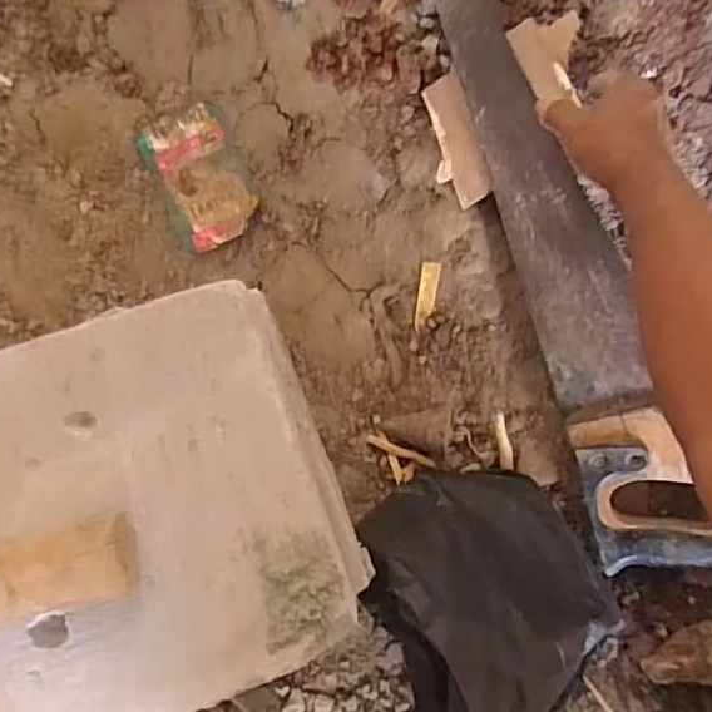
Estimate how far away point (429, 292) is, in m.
0.599
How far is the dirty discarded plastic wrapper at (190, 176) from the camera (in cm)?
58.9
